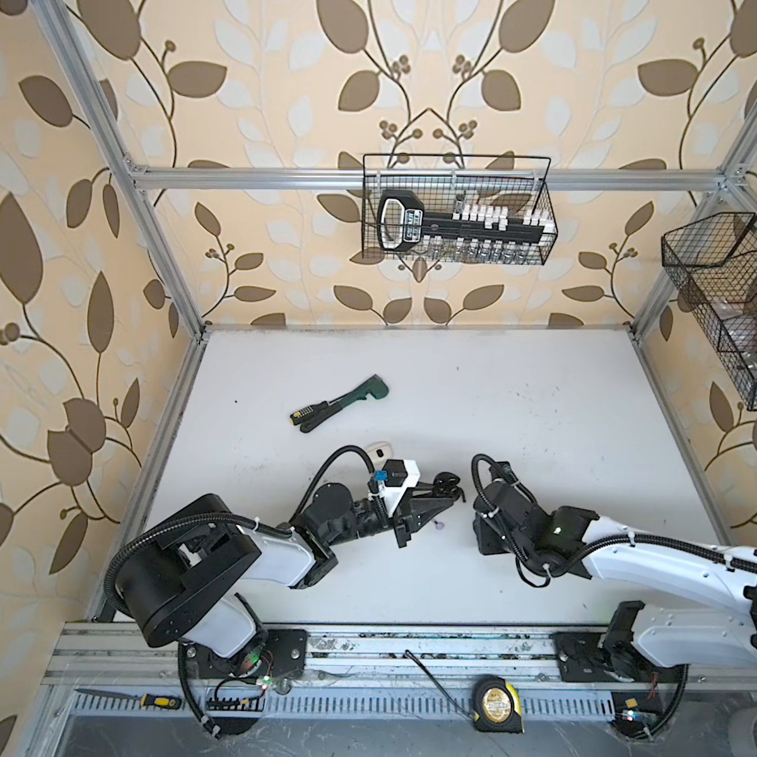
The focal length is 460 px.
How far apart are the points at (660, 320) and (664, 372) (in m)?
0.136
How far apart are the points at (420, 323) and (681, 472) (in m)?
0.691
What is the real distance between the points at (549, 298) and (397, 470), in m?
0.741
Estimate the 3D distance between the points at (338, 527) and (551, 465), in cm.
53.3
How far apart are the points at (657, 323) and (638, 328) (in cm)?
4.5
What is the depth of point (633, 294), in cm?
117.9
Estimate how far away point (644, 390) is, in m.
1.105
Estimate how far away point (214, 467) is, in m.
0.978
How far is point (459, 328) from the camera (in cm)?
124.4
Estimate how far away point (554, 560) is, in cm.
59.2
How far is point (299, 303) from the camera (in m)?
1.201
